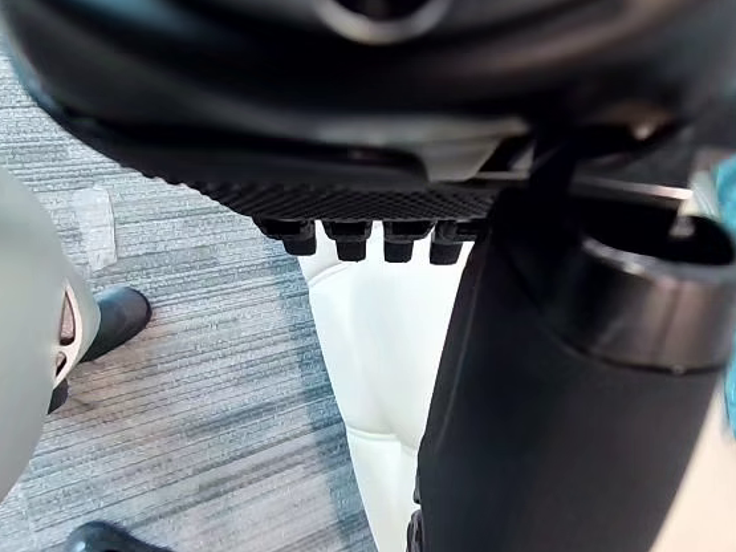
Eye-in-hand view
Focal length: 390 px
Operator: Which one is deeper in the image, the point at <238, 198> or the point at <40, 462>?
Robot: the point at <40, 462>
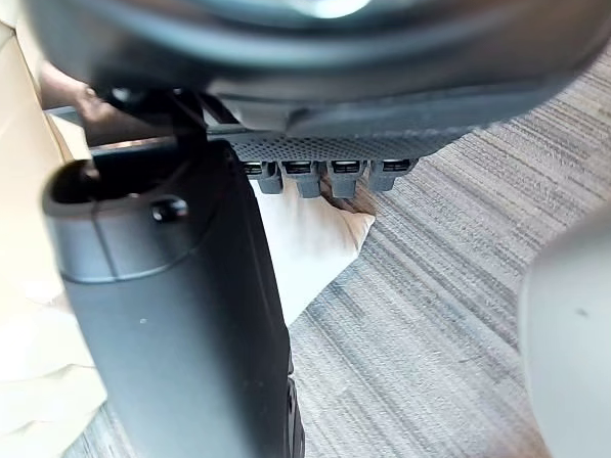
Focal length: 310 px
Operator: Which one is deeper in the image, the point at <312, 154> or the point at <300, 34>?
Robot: the point at <312, 154>
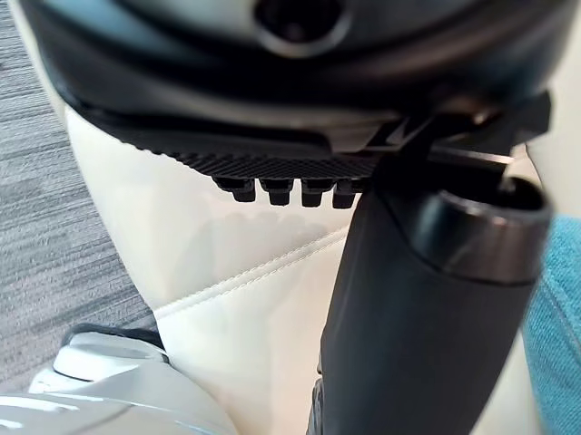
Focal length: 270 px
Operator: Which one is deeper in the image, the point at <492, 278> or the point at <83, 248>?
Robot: the point at <83, 248>
